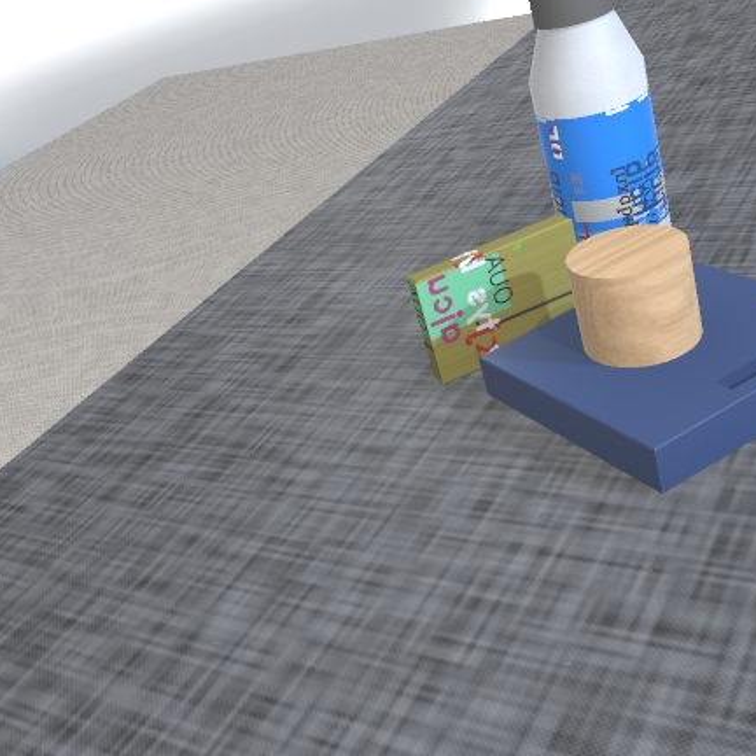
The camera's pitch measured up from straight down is 62°.
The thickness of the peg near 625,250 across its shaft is 37 mm.
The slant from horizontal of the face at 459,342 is 90°.
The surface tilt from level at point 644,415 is 0°.
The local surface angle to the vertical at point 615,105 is 1°.
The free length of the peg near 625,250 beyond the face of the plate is 31 mm.
